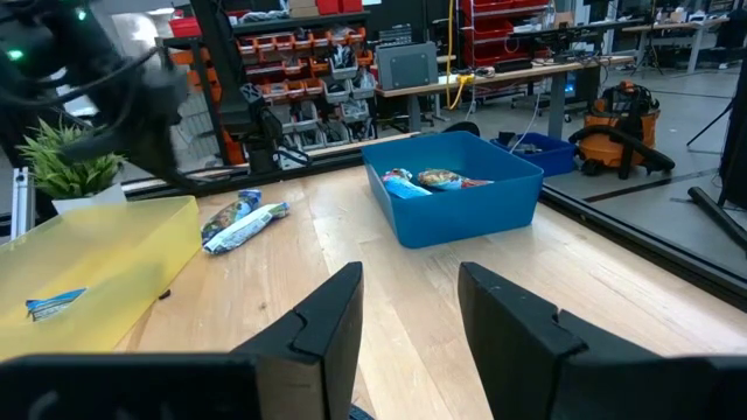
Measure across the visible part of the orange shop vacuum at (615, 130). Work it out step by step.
Actual size ~ 56.7 cm
Opposite edges: (605, 90), (627, 176)
Size in pixels = sqrt((627 - 605)**2 + (176 - 90)**2) = 89 px
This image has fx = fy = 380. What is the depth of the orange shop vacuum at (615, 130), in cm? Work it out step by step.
Distance = focal length * actual size / size in pixels = 380 * 56.7 / 89 = 242.1 cm
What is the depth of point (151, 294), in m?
0.410
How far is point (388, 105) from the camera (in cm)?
268.2
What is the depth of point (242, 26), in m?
1.904
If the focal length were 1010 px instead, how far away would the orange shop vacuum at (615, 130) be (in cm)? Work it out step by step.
Distance = focal length * actual size / size in pixels = 1010 * 56.7 / 89 = 643.4 cm
